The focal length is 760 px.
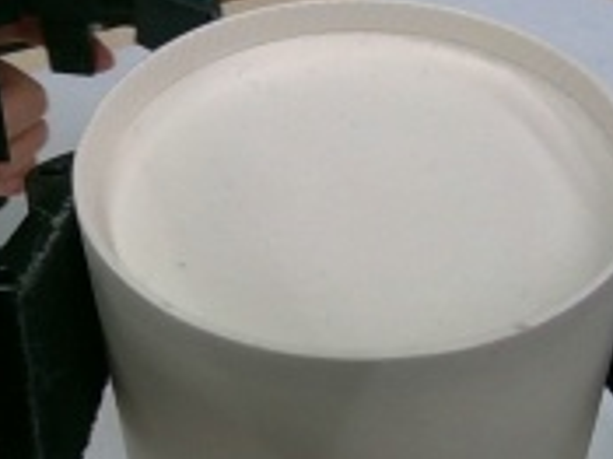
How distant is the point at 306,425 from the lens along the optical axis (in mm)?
70

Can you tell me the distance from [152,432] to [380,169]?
39mm

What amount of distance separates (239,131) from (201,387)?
0.032 metres

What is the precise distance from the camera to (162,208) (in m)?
0.082

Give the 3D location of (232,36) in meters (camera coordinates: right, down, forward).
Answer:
(-0.010, -0.025, 0.099)

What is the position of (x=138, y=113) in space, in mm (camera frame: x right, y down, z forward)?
(-20, -14, 91)

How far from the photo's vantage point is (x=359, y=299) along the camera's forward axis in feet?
0.239

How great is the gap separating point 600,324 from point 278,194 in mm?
35

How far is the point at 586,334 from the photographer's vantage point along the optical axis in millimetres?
72

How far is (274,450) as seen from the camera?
0.073 meters

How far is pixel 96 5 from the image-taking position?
0.261m

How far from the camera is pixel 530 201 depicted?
81mm

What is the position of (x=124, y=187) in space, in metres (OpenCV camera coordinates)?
(-0.020, -0.005, 0.083)

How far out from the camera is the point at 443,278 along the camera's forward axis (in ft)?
0.244

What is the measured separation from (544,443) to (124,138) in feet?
0.187

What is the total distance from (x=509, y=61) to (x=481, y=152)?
0.017 m

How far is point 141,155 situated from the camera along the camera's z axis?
0.086m
